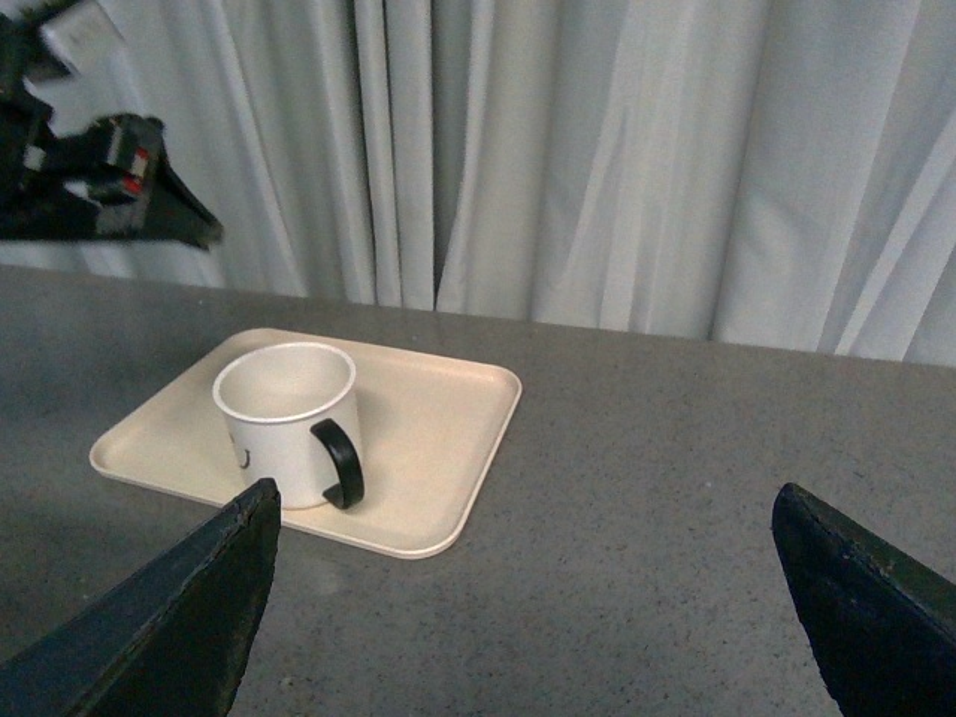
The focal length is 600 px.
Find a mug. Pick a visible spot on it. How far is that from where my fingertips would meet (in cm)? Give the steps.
Where the fingertips would meet: pixel (525, 499), depth: about 10.0 cm
Mug: pixel (287, 402), depth: about 46.0 cm
Ahead = object depth - fingertip depth = 46.0 - 10.0 = 36.0 cm
Right of the fingertips: about -15.6 cm
Down from the fingertips: about 0.6 cm
Straight-line distance = sqrt(ahead^2 + right^2 + down^2) = sqrt(36.0^2 + (-15.6)^2 + 0.6^2) = 39.2 cm
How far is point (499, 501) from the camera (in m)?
0.426
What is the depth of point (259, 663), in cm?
32.3
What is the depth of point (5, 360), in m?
0.590
